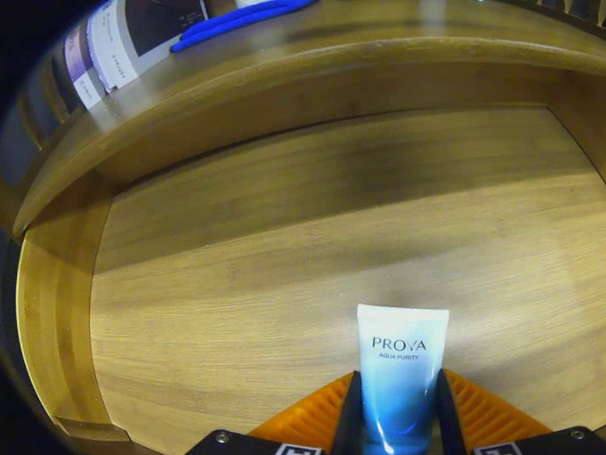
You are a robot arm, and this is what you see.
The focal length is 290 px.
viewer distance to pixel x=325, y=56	0.090m
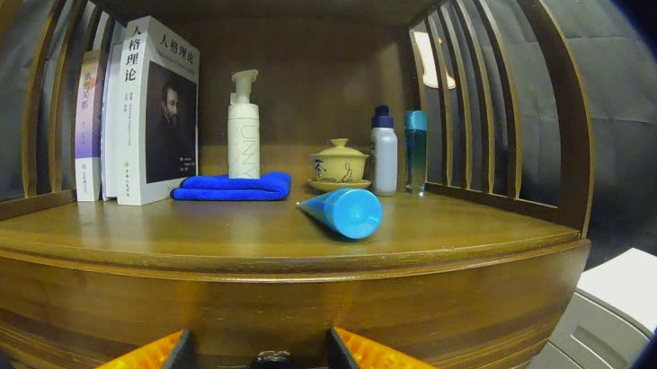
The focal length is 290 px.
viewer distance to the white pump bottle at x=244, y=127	0.370m
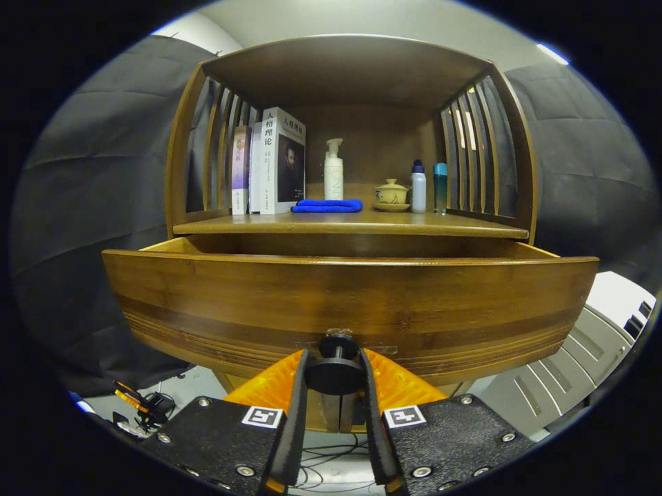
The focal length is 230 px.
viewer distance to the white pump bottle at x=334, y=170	0.481m
